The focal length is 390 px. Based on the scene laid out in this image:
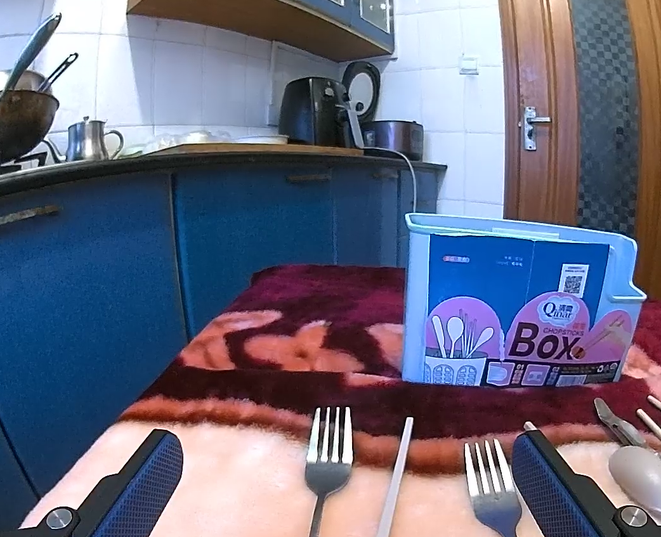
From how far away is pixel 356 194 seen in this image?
1091mm

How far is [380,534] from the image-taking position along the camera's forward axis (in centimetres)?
13.2

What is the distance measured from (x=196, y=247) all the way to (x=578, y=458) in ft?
2.14

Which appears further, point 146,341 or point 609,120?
point 609,120

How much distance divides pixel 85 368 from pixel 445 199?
147.4 cm

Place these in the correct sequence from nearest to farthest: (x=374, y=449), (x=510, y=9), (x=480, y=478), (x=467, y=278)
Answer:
(x=480, y=478)
(x=374, y=449)
(x=467, y=278)
(x=510, y=9)

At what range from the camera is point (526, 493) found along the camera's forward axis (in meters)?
0.09

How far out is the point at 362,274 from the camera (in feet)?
1.80

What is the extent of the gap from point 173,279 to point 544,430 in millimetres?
608

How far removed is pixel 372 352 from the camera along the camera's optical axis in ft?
1.06

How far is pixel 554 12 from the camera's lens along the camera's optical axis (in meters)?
1.13

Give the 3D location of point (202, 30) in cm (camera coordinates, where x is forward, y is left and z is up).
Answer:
(111.9, 44.3, 83.1)

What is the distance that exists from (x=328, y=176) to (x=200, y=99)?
588 mm

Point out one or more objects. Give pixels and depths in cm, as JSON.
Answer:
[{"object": "blanket", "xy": [233, 520], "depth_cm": 14.5}, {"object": "box", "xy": [518, 311], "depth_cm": 22.9}, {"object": "door", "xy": [601, 96], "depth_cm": 113.0}]

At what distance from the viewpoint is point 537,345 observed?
23.4 cm

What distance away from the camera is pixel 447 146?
155.9cm

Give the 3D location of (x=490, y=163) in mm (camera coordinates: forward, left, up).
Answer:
(1468, -642, 443)

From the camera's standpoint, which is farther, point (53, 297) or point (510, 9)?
point (510, 9)
